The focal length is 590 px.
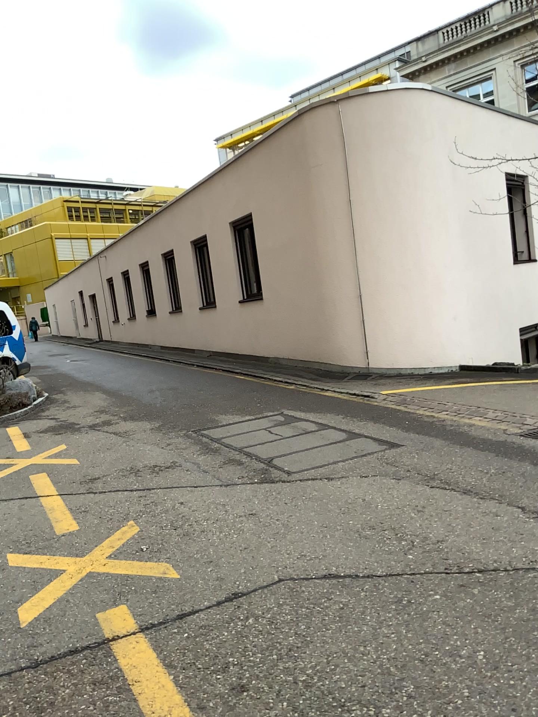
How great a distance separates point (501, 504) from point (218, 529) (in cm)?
177

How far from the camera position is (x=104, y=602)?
2.96 metres

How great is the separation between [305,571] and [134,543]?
111 centimetres

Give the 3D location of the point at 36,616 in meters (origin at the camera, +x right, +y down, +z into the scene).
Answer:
(-1.10, 1.26, 2.83)

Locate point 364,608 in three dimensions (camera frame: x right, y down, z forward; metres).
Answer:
(0.43, 1.16, 2.67)

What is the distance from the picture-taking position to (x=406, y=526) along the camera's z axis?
11.5 ft

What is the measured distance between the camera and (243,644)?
2.48 m

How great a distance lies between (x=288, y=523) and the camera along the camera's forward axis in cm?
372

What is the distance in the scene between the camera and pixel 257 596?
2.85 m

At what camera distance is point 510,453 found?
182 inches

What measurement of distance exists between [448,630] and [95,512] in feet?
8.58

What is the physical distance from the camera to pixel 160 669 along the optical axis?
2.35 m

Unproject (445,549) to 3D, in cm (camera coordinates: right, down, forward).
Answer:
(95, 106, 318)

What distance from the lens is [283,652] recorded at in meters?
2.40

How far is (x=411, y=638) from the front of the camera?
2.42m
